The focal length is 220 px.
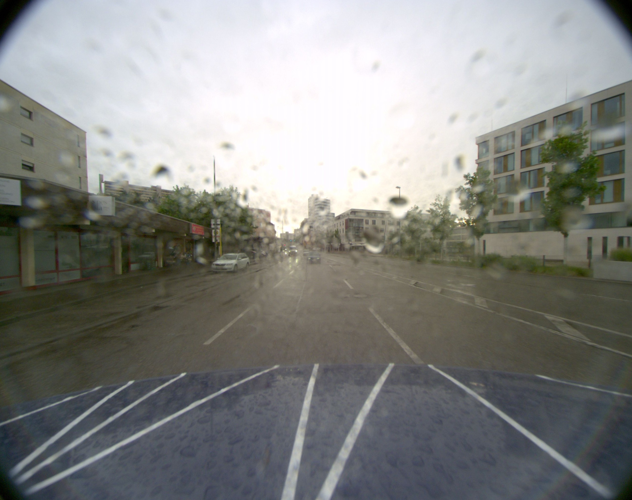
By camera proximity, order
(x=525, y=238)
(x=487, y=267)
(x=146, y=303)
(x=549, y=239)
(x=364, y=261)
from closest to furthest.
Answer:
(x=146, y=303) < (x=487, y=267) < (x=364, y=261) < (x=549, y=239) < (x=525, y=238)

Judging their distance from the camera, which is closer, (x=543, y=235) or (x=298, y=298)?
(x=298, y=298)

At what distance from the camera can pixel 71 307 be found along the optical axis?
22.3 feet

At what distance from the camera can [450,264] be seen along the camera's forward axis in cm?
1846

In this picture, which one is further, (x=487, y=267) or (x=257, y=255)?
(x=257, y=255)

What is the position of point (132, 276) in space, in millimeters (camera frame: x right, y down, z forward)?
(-11615, 1495, 13919)

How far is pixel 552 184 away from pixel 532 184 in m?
30.1

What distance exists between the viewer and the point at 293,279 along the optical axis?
1316cm

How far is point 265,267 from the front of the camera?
2304 centimetres

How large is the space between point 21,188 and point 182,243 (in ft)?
56.1

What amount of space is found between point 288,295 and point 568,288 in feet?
34.4

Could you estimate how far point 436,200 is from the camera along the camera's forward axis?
21380 millimetres

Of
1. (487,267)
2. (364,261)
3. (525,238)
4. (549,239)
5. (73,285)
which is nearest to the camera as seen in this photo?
(73,285)

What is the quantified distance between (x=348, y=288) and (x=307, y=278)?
4.30 meters

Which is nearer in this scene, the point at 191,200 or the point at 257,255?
the point at 191,200

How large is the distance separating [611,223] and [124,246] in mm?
51082

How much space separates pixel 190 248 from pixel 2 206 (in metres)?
20.1

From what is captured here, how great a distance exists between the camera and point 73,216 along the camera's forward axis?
8.56 meters

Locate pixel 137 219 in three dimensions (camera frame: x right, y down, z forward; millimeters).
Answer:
(-10121, -1831, 12479)

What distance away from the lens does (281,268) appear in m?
20.8

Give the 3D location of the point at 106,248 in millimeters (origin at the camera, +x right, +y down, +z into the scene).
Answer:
(-12678, -232, 13355)

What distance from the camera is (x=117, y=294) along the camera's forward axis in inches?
347

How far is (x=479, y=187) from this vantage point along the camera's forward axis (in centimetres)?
1668
